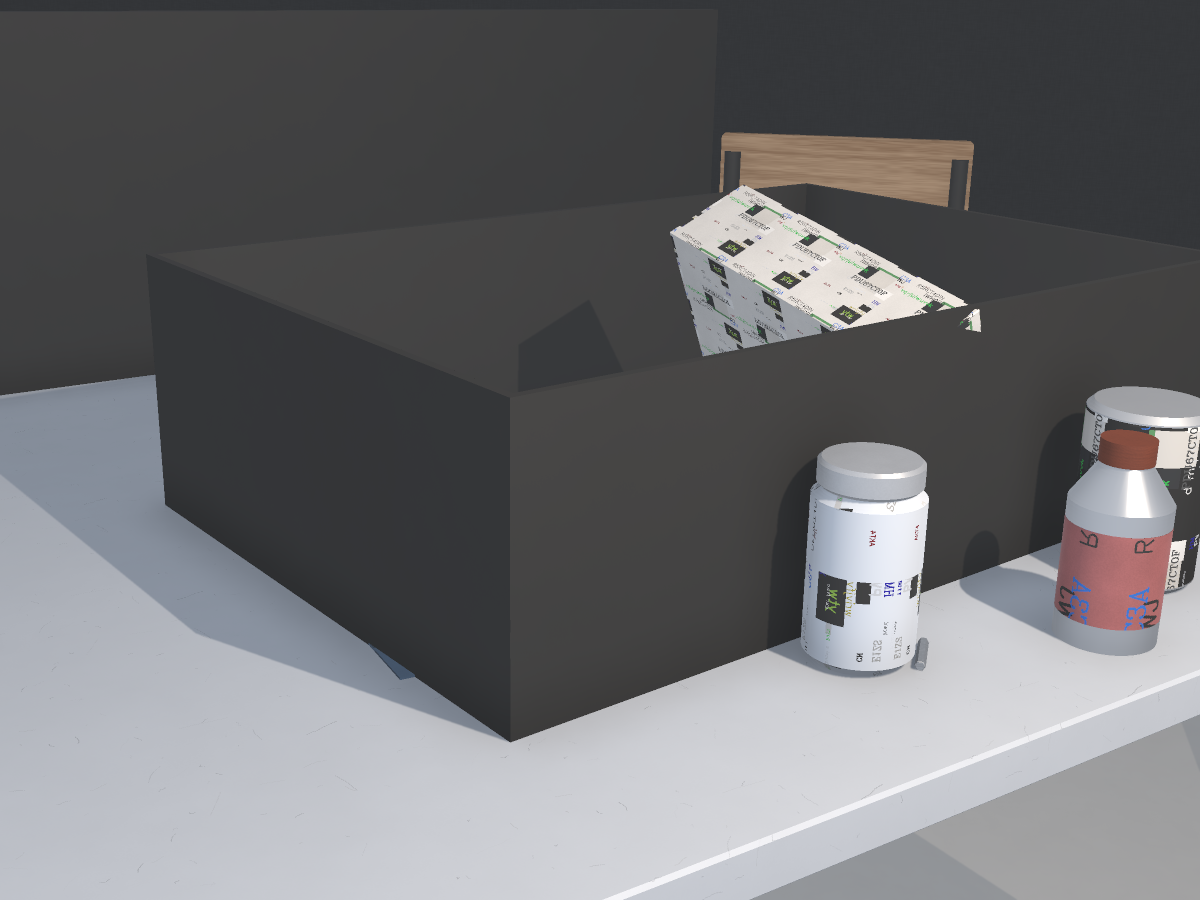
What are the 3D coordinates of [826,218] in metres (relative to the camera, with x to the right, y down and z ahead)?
(0.195, -0.200, 1.294)

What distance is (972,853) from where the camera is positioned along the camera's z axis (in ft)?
6.594

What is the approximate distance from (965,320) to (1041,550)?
191 millimetres

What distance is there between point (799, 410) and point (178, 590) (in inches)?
14.78

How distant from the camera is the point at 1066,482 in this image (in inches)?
37.68

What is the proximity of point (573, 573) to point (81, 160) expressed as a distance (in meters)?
0.729

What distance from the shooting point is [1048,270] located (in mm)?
1128

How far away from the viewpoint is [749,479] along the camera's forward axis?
76.9cm

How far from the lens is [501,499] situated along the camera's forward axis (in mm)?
679

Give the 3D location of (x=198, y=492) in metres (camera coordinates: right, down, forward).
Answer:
(-0.256, 0.027, 0.958)

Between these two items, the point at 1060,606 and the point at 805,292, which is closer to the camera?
the point at 1060,606

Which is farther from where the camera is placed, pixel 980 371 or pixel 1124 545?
pixel 980 371

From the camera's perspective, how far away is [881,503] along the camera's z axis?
29.63 inches

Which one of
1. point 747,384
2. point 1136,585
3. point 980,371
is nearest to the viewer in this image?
point 747,384

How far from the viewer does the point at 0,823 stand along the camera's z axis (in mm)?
638

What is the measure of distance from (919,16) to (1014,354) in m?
2.695

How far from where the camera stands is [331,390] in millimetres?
789

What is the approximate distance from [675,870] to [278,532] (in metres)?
0.361

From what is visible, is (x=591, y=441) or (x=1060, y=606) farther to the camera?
(x=1060, y=606)

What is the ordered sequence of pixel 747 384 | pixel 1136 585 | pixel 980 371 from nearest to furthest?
pixel 747 384 → pixel 1136 585 → pixel 980 371

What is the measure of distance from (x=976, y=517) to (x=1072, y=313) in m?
0.138

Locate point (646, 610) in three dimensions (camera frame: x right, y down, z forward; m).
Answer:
(0.023, 0.080, 0.747)

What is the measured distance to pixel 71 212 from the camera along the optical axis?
4.063 feet
